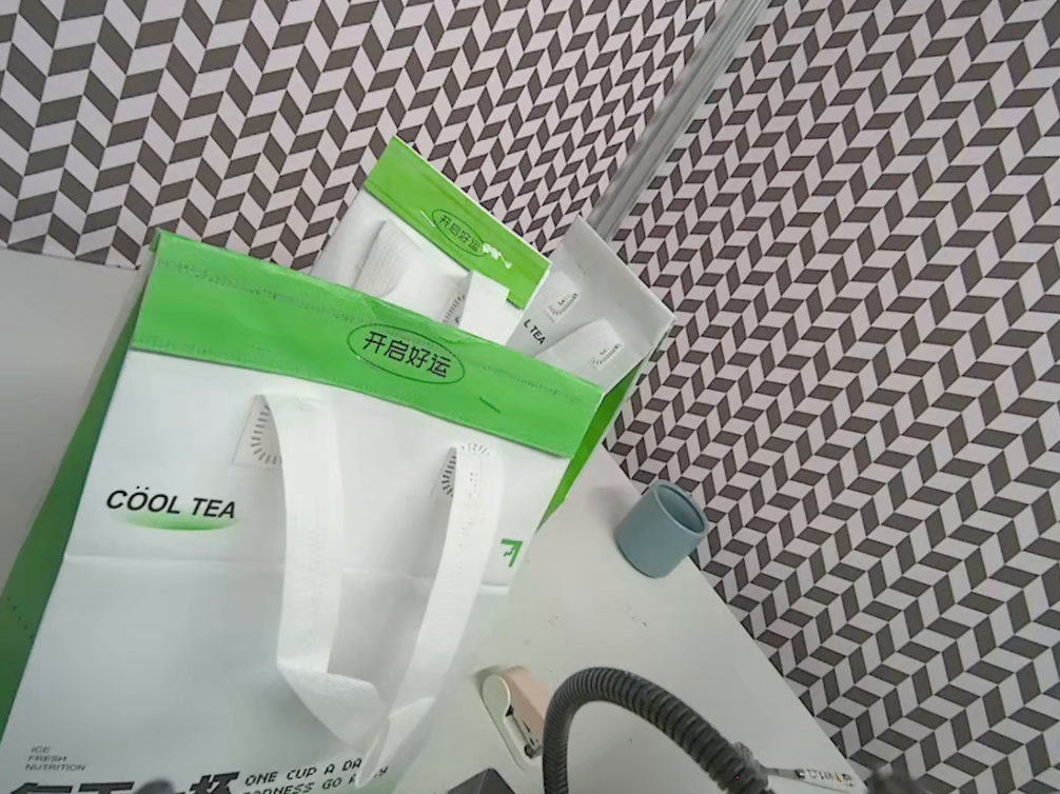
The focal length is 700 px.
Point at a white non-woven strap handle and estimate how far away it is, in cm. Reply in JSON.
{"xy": [370, 722], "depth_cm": 29.3}
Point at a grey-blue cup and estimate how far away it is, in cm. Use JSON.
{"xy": [665, 524], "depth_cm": 70.8}
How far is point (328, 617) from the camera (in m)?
0.270
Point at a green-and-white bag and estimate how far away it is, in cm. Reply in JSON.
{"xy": [299, 498], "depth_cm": 25.3}
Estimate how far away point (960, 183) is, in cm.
70.8
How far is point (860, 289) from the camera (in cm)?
77.0
